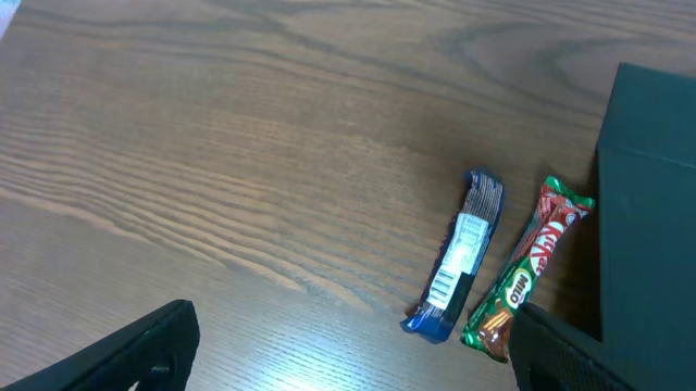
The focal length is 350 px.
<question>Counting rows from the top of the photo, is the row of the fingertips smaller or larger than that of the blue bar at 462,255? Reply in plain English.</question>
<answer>The row number is larger for the fingertips.</answer>
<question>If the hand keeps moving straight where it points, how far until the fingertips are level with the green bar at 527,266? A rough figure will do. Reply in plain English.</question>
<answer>About 130 millimeters, forward only.</answer>
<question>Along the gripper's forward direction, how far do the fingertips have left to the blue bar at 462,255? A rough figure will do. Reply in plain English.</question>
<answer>143 millimeters.</answer>
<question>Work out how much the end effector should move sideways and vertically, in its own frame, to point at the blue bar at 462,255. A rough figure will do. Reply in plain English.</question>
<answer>Move 83 millimeters right and 81 millimeters down.</answer>
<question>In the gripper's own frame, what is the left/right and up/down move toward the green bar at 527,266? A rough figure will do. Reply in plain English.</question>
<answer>You'd move 126 millimeters right and 82 millimeters down.</answer>
